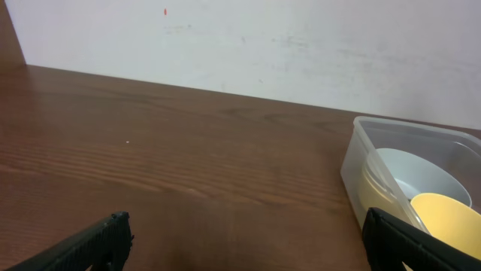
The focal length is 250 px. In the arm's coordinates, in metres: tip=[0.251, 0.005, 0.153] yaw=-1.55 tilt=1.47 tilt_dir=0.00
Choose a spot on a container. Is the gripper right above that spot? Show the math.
Container: pixel (448, 147)
Spot straight below the gripper: below the image
Gap right in the image ≈ 0.337 m
Gap up in the image ≈ 0.246 m
Image right, in the arm's axes = (cos(yaw), sin(yaw)) = (cos(-1.55), sin(-1.55)) = (0.021, -1.000)
Image up, in the arm's axes = (-sin(yaw), cos(yaw)) = (1.000, 0.021)
Move = gap right × image right + gap up × image up = 0.337 × (0.021, -1.000) + 0.246 × (1.000, 0.021) = (0.253, -0.332) m
New position = tip + move = (0.251, 0.005) + (0.253, -0.332) = (0.504, -0.327) m
Distance to move = √(0.253² + (-0.332)²) = 0.417 m
Lined up (within 0.02 m)? 0.417 ≥ 0.02, so no
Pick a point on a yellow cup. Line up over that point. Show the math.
Yellow cup: pixel (452, 220)
Spot straight below the gripper: below the image
Gap right in the image ≈ 0.223 m
Gap up in the image ≈ 0.095 m
Image right, in the arm's axes = (cos(yaw), sin(yaw)) = (cos(-1.55), sin(-1.55)) = (0.021, -1.000)
Image up, in the arm's axes = (-sin(yaw), cos(yaw)) = (1.000, 0.021)
Move = gap right × image right + gap up × image up = 0.223 × (0.021, -1.000) + 0.095 × (1.000, 0.021) = (0.100, -0.221) m
New position = tip + move = (0.251, 0.005) + (0.100, -0.221) = (0.351, -0.216) m
Distance to move = √(0.100² + (-0.221)²) = 0.243 m
Lined up before moving (within 0.02 m)? 0.243 ≥ 0.02, so no
